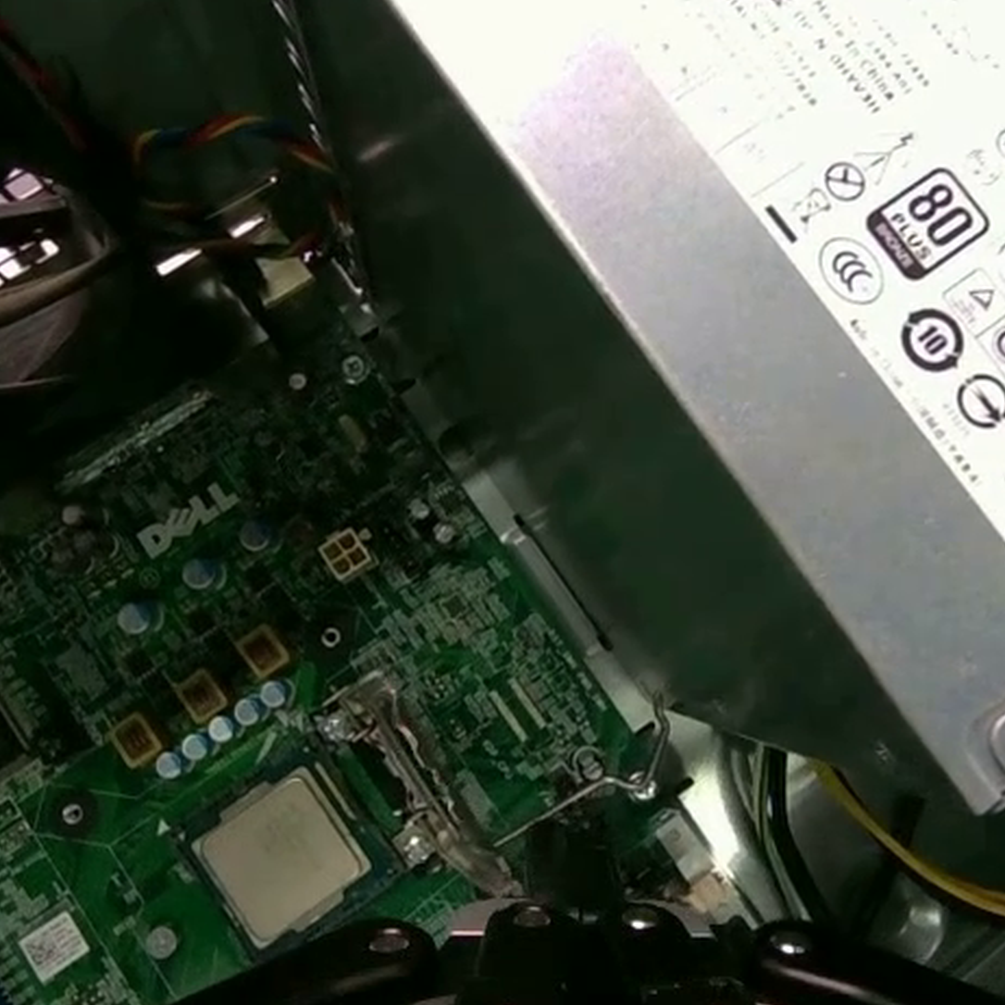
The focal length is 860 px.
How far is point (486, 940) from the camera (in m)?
0.102
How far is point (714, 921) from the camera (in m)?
0.209
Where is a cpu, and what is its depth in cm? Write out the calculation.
Position in the image: (281, 858)
Opposite edges: (221, 897), (341, 817)
Size in the image = sqrt((341 - 221)^2 + (897 - 817)^2) = 144 px
Actual size: about 3.3 cm
Depth = focal length * actual size / size in the image = 860 * 3.3 / 144 = 19.7 cm
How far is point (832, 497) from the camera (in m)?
0.087
